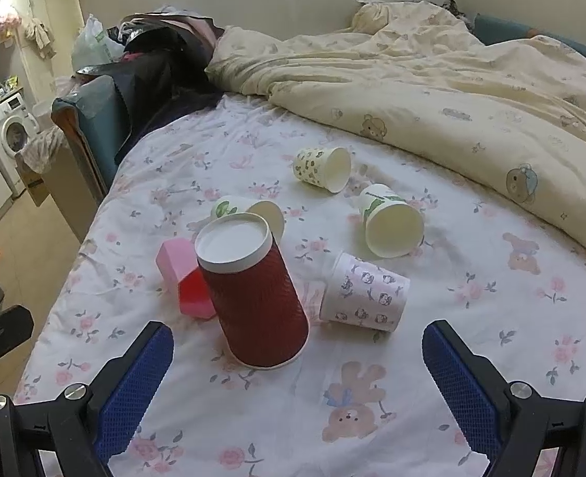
the depth at the patterned cup @ column 368, row 295?
26.8 cm

What's the camera depth reading for the spot at column 142, row 156?
62.8 cm

Figure out whether the red cup @ column 253, row 300 or the pink cup @ column 186, row 284 is nearer the camera.
the red cup

what depth is the bed sheet @ column 310, row 451 at
21.2 cm

From where the camera sits, does the spot at column 164, row 267 lie nearer than the spot at column 237, row 278?
no

